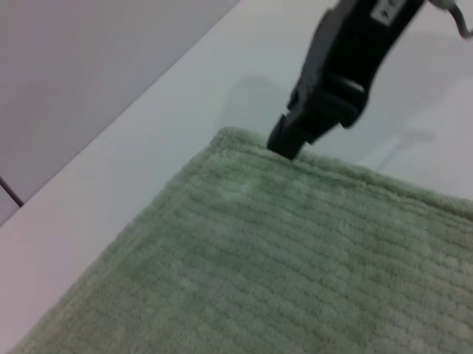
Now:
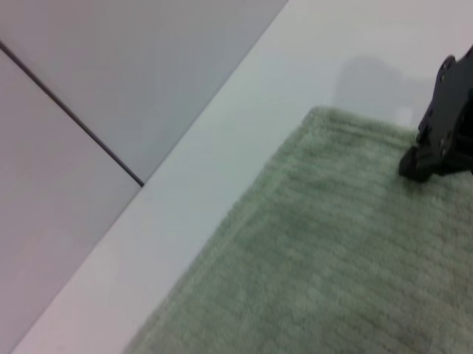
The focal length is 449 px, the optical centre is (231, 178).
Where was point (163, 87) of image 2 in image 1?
[56, 91]
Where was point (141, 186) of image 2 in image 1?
[20, 206]
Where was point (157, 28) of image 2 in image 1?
[52, 23]
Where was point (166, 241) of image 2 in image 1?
[37, 268]
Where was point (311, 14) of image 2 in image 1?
[228, 42]
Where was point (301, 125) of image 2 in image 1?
[208, 145]
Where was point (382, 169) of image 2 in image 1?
[290, 193]
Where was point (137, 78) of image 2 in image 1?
[22, 75]
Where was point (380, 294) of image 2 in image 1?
[280, 330]
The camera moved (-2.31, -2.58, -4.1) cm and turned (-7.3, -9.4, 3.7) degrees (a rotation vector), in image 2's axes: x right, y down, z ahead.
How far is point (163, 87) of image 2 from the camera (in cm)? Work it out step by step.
Match in image 1: (56, 91)
Lens distortion: small
With the camera's turn undone = (56, 91) rotated by (7.3, 9.4, -3.7) degrees = (126, 45)
Parallax in y = 45 - 87 = -42 px
Pixels from centre = 45 - 178 = -133 px
Depth = (focal length * move down - pixels from centre * move ahead) / parallax = (449 * (-2.58) - (-133) * (-4.1)) / (-42) = (-1158.42 - 545.3) / (-42) = -1703.72 / (-42) = 40.6 cm
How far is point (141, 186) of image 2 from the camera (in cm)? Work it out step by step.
Match in image 1: (20, 206)
Lens distortion: small
With the camera's turn undone = (20, 206) rotated by (7.3, 9.4, -3.7) degrees = (105, 159)
Parallax in x = 105 - 141 = -36 px
Pixels from centre = 105 - 231 = -126 px
Depth = (focal length * move right - pixels from centre * move ahead) / parallax = (449 * (-2.31) - (-126) * (-4.1)) / (-36) = (-1037.19 - 516.6) / (-36) = -1553.79 / (-36) = 43.2 cm
